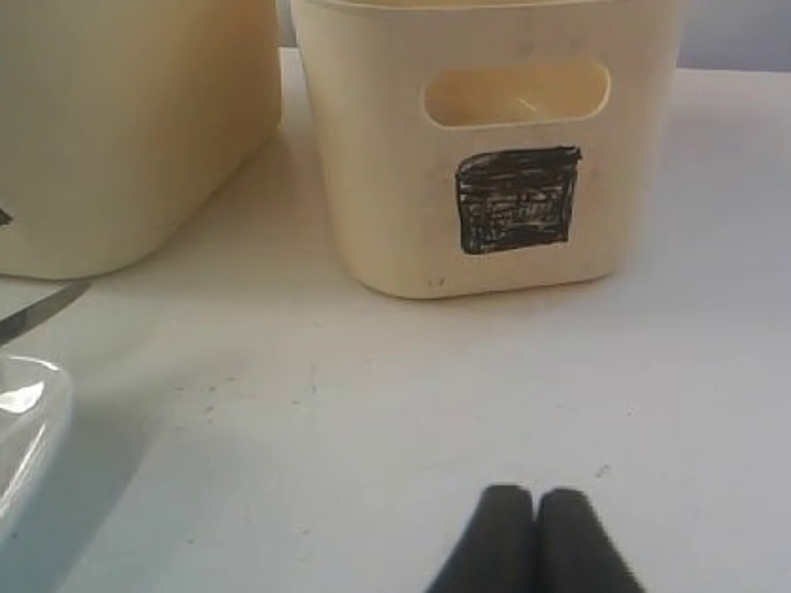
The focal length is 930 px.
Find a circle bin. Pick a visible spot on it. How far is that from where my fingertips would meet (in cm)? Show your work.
Where the fingertips would meet: at (526, 547), depth ≈ 12.0 cm
Circle bin: at (488, 33), depth ≈ 34.8 cm
Ahead = object depth - fingertip depth = 34.8 - 12.0 = 22.8 cm
Right of the fingertips ≈ -1.5 cm
Down from the fingertips ≈ -13.2 cm
Distance = √(ahead² + right² + down²) = √(22.8² + (-1.5)² + (-13.2)²) = 26.4 cm
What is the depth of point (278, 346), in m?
0.396
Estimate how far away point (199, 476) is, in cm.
33.5
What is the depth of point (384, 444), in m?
0.346
